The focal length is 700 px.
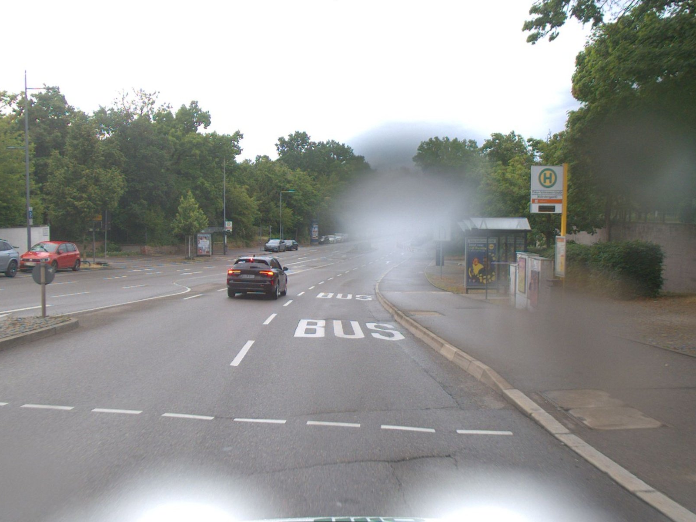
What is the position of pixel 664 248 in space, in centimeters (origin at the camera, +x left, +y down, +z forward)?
(-1211, -47, 2713)

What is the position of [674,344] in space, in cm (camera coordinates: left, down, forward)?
(-510, 125, 1111)

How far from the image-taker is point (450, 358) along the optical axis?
10.8m

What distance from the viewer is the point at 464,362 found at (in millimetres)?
10174

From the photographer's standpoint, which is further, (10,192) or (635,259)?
(10,192)

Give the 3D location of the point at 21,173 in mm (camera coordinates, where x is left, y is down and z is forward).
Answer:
(21126, -5383, 44945)

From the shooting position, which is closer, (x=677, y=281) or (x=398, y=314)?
(x=398, y=314)

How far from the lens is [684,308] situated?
17.2 meters

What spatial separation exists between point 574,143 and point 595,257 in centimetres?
596

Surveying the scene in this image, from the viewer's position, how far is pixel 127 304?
18902mm

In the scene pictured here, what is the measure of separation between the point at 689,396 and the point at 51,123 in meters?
60.8

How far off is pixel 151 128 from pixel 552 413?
6821 cm

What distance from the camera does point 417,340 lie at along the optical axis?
13.2m

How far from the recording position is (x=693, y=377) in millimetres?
8377

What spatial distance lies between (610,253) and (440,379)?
15308 mm

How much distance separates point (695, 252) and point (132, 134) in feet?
184

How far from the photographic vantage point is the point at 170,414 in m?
6.58

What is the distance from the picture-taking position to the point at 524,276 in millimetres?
19022

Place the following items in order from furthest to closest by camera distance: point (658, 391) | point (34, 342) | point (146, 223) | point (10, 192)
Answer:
1. point (146, 223)
2. point (10, 192)
3. point (34, 342)
4. point (658, 391)

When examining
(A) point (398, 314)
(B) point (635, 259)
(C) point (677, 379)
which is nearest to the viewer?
(C) point (677, 379)

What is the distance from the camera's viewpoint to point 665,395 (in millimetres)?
7438

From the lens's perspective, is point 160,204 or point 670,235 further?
point 160,204

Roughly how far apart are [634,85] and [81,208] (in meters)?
32.5
